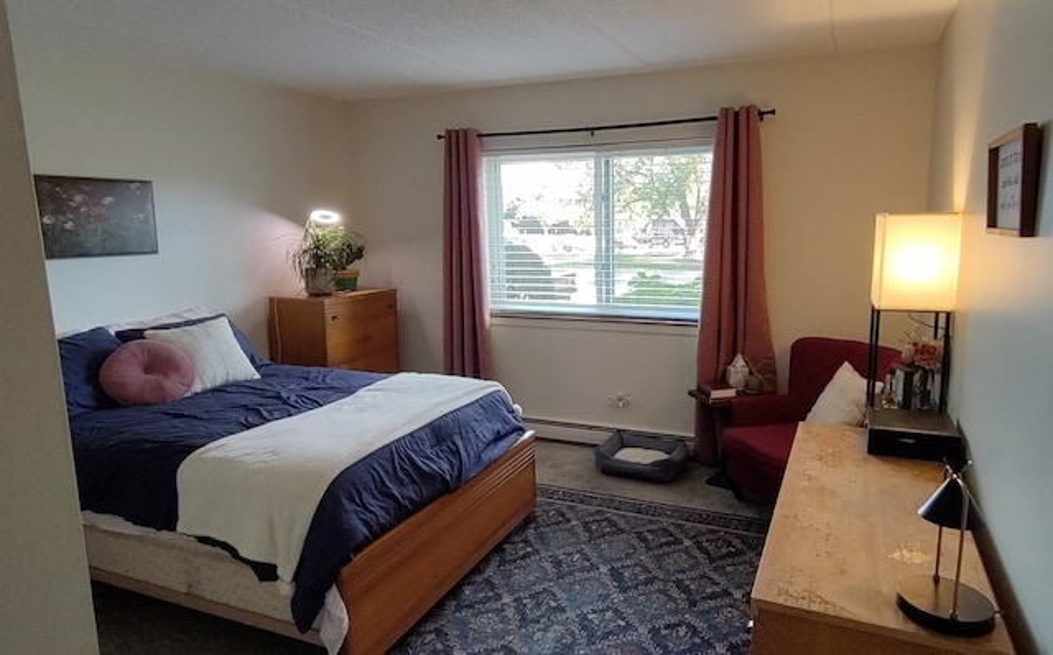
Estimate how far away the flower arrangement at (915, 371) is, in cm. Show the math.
Edges: (915, 331), (915, 409)
Real size ~ 28.9 cm
Apparent size = 409 - 331 = 78 px
Focal length ~ 670 px
Distance from the camera = focal length * real size / apparent size = 670 * 28.9 / 78 = 248.2 cm
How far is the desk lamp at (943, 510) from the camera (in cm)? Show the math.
Edges: (947, 466), (979, 636)
Real size ~ 34.4 cm
Apparent size = sqrt((979 - 947)**2 + (636 - 466)**2) = 173 px
Distance from the camera = focal length * real size / apparent size = 670 * 34.4 / 173 = 133.2 cm
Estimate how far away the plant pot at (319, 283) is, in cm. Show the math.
Edges: (303, 278), (335, 278)
Real size ~ 21.5 cm
Apparent size = 335 - 303 = 32 px
Distance from the camera = focal length * real size / apparent size = 670 * 21.5 / 32 = 450.2 cm
